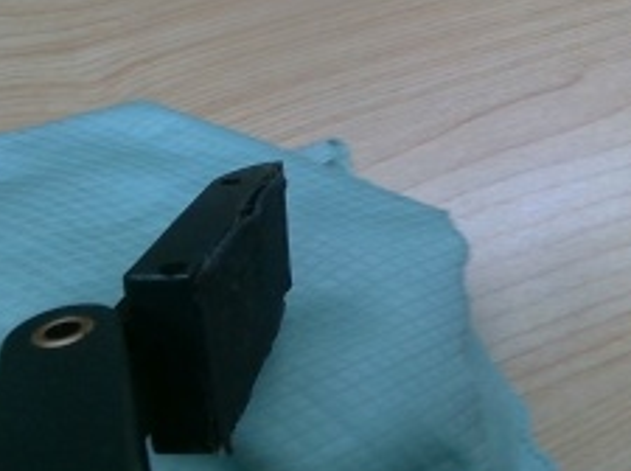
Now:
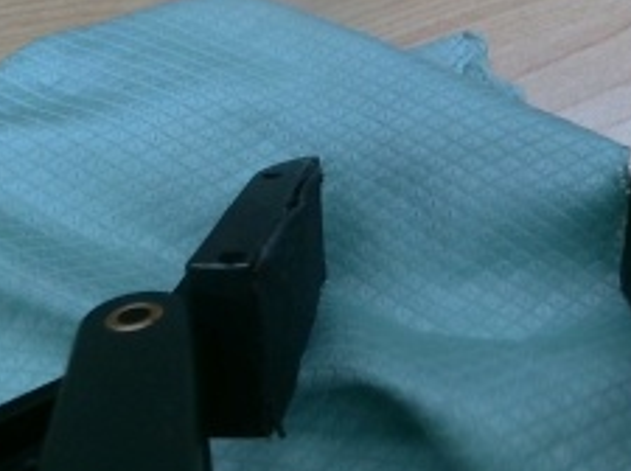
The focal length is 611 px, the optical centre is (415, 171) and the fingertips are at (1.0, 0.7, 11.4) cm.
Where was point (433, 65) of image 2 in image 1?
[305, 159]
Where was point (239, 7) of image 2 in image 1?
[151, 116]
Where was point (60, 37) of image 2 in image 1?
out of view
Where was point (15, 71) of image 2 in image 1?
out of view
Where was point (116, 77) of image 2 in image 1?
[40, 168]
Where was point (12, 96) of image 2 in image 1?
out of view
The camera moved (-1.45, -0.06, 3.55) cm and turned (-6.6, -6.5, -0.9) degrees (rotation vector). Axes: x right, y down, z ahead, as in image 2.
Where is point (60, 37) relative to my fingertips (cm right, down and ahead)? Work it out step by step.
Match in image 1: out of view, so can't triangulate
Depth by eye ≈ 11.8 cm
Right of the camera = (x − centre x) × depth / focal length = (60 − 415) × 11.8 / 611 = -6.9 cm
Down from the camera = (y − centre y) × depth / focal length = (37 − 171) × 11.8 / 611 = -2.6 cm
From the fingertips = (right, down, depth) − fingertips = (-6.9, -2.6, 11.8) − (1.0, 0.7, 11.4) = (-7.9, -3.3, 0.4) cm
Is that point where the fingertips would close? no
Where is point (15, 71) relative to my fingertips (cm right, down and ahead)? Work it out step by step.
Match in image 1: out of view, so can't triangulate
Depth by eye ≈ 11.4 cm
Right of the camera = (x − centre x) × depth / focal length = (15 − 415) × 11.4 / 611 = -7.5 cm
Down from the camera = (y − centre y) × depth / focal length = (71 − 171) × 11.4 / 611 = -1.9 cm
From the fingertips = (right, down, depth) − fingertips = (-7.5, -1.9, 11.4) − (1.0, 0.7, 11.4) = (-8.5, -2.6, 0.0) cm
Is that point where the fingertips would close? no
